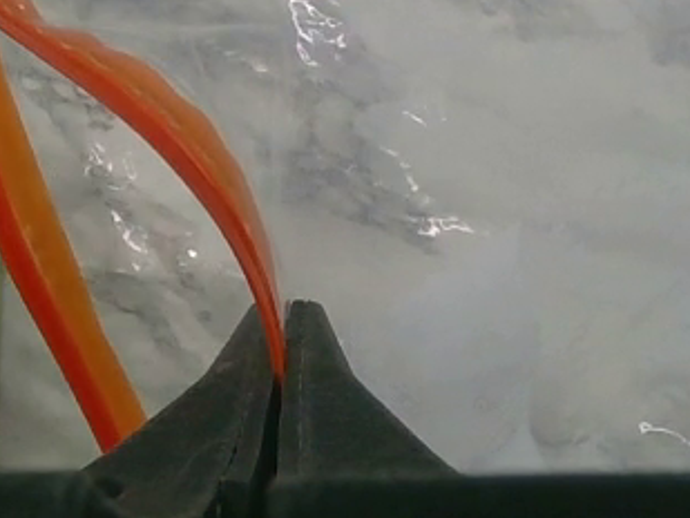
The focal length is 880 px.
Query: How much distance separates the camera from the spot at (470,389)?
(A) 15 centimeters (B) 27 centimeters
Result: B
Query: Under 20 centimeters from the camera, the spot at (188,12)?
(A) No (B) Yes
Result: A
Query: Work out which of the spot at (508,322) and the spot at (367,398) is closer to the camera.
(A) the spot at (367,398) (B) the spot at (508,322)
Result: A
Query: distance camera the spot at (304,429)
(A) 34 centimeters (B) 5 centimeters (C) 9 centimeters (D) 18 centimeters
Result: C
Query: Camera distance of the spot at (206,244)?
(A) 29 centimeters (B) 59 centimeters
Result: A
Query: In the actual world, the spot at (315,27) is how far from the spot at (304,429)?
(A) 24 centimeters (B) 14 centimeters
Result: A
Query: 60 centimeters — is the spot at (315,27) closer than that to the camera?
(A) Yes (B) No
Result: A
